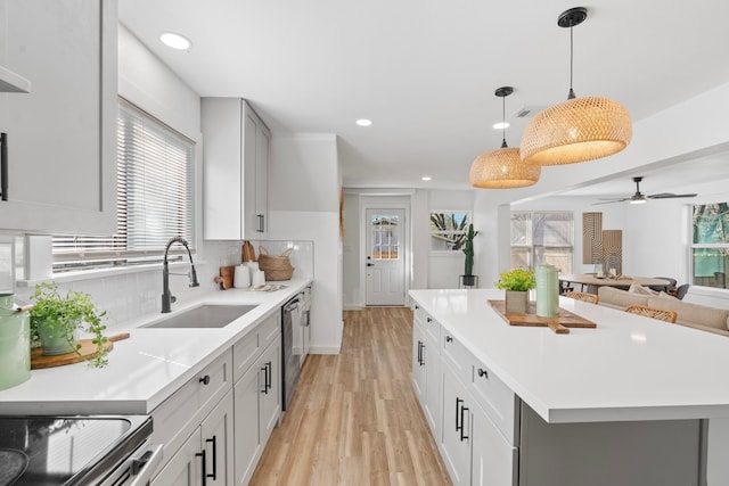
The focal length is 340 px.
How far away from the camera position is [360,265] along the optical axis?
6.94m

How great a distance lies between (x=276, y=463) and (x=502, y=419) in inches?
59.7

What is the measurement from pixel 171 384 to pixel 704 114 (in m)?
3.71

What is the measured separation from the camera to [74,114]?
3.24 ft

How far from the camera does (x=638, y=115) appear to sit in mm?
2990

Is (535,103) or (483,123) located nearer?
(535,103)

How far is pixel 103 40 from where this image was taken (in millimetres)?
1090

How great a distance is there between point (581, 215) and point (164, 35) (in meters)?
8.40

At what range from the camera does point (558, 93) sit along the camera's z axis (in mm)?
2594

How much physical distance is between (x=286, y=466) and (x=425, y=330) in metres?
1.25

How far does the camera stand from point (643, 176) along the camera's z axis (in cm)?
513

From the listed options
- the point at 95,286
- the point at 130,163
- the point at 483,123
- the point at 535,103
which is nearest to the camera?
the point at 95,286

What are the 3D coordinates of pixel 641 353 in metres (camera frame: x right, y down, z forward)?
(1.07, 0.43, 1.32)

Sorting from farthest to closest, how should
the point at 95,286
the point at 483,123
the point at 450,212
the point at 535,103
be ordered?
the point at 450,212 > the point at 483,123 > the point at 535,103 > the point at 95,286

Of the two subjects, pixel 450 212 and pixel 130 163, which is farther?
pixel 450 212

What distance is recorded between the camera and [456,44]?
195cm

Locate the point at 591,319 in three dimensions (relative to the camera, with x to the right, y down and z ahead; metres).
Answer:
(1.27, 0.43, 1.91)

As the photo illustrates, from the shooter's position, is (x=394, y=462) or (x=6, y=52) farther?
(x=394, y=462)

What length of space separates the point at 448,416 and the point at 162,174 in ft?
7.44

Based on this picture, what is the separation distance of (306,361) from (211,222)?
1.90m

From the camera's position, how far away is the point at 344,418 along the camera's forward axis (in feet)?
8.53

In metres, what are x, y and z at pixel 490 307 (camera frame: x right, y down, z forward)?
(0.82, 0.42, 2.24)

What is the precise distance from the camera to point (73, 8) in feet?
3.22
